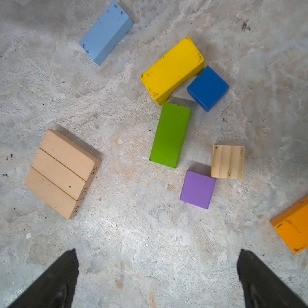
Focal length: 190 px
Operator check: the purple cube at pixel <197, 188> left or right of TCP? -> Right, no doubt.
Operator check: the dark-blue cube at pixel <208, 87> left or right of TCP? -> Right, no doubt.
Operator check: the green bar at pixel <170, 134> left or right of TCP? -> Right, no doubt.
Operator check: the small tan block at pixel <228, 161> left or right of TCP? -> Right, no doubt.
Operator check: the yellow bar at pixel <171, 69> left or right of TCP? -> Right, no doubt.
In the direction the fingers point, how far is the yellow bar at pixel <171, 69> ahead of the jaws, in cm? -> The yellow bar at pixel <171, 69> is 13.7cm ahead.
